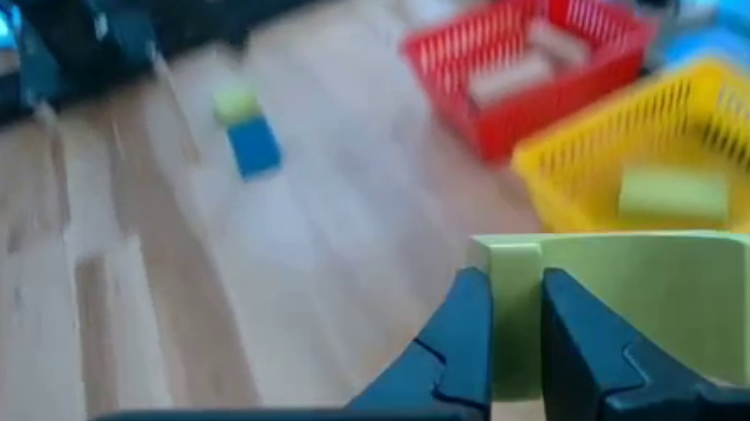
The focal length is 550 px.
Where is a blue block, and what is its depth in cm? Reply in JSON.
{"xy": [255, 147], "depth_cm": 41.1}
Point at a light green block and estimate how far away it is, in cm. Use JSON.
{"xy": [691, 283], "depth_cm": 10.8}
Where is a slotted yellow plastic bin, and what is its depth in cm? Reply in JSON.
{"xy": [703, 117], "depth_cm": 35.6}
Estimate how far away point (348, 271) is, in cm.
34.1
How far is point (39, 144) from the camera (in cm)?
47.5
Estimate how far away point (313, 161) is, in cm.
41.3
